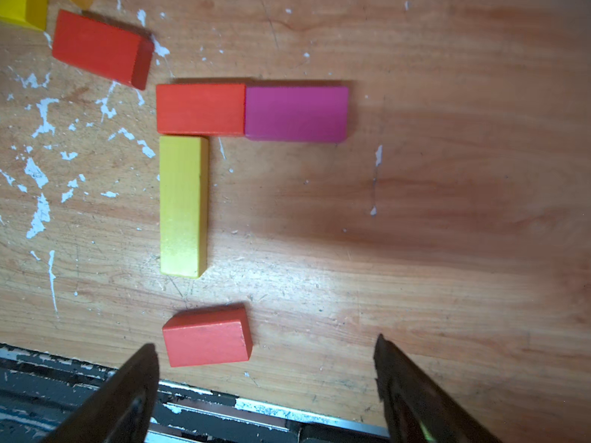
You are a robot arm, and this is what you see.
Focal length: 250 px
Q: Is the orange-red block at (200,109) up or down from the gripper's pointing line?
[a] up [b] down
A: a
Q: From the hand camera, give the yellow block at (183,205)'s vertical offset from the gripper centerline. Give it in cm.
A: Up: 1.7 cm
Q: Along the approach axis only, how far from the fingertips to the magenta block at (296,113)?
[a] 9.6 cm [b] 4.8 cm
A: a
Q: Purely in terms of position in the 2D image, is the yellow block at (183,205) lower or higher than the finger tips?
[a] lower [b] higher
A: b
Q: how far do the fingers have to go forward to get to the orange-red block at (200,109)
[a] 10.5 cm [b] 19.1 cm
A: a
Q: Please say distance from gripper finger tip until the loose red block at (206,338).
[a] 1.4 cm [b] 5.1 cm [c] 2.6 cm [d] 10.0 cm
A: d
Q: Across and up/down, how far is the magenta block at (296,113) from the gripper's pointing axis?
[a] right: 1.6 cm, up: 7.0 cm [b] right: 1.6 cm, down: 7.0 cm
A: a
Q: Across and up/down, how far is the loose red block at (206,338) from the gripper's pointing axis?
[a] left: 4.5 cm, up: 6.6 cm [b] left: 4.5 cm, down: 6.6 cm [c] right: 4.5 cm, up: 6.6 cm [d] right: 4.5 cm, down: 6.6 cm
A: b
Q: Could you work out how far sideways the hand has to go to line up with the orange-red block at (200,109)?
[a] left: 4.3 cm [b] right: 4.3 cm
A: a
